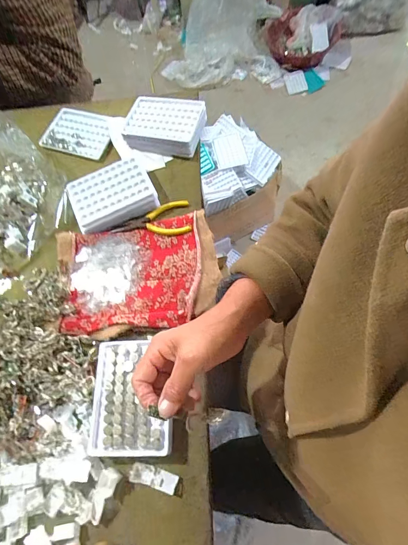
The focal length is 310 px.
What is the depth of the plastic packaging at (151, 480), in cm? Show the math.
Edge pixels: (129, 470), (178, 486)
True span ≈ 6.0 cm
Span in the image = √((178 − 129)² + (486 − 470)²) = 52 px
Distance = focal length × true span ÷ span in the image = 310 × 6.0 ÷ 52 = 35.8 cm
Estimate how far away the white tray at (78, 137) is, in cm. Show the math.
Edge pixels: (48, 125), (110, 141)
True span ≈ 11.8 cm
Span in the image = √((110 − 48)² + (141 − 125)²) = 64 px
Distance = focal length × true span ÷ span in the image = 310 × 11.8 ÷ 64 = 57.2 cm
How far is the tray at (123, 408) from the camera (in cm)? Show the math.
Edge pixels: (129, 339), (129, 457)
True span ≈ 14.8 cm
Span in the image = 457 − 339 = 118 px
Distance = focal length × true span ÷ span in the image = 310 × 14.8 ÷ 118 = 38.9 cm
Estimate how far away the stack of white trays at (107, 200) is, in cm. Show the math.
Edge pixels: (73, 214), (151, 180)
True span ≈ 13.5 cm
Span in the image = √((151 − 73)² + (214 − 180)²) = 85 px
Distance = focal length × true span ÷ span in the image = 310 × 13.5 ÷ 85 = 49.2 cm
